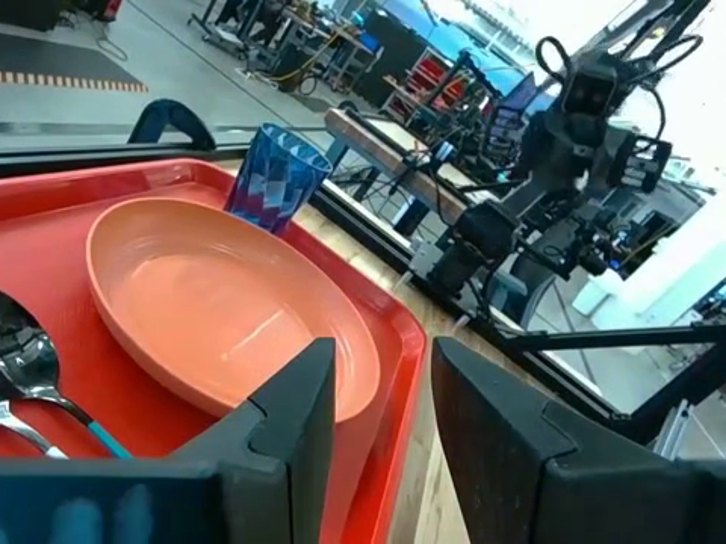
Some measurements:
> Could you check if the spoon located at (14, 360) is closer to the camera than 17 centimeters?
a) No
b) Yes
a
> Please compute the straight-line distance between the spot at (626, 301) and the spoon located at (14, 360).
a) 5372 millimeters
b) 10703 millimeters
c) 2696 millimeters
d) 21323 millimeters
a
